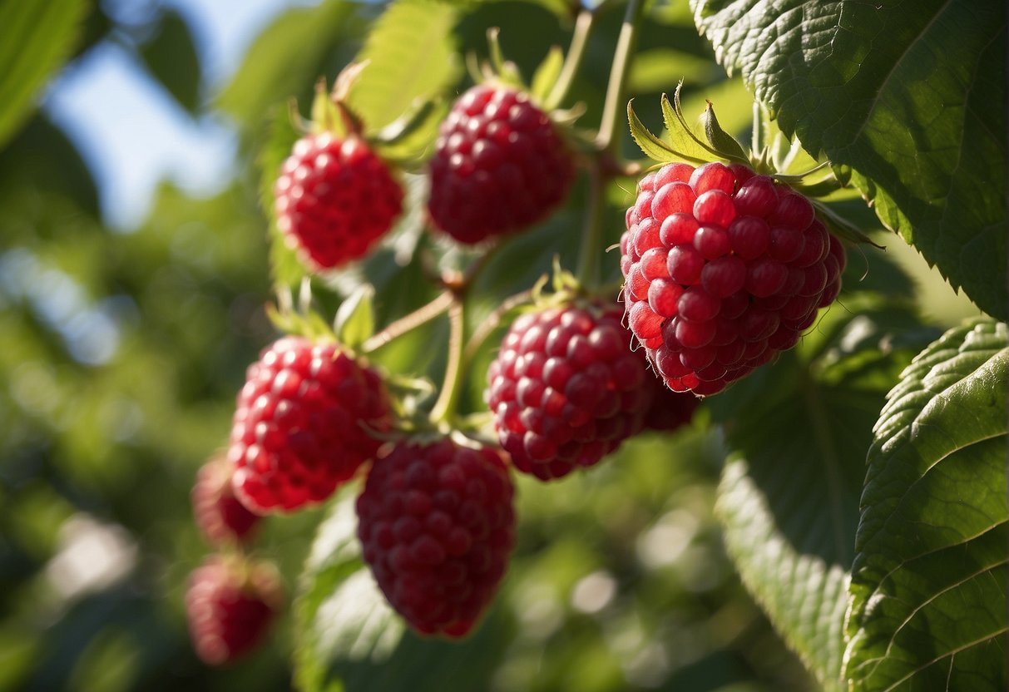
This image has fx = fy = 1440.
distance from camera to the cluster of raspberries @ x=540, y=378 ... 147 millimeters
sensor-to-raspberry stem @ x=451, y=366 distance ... 169 millimeters
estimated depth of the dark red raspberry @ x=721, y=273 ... 125 millimeters
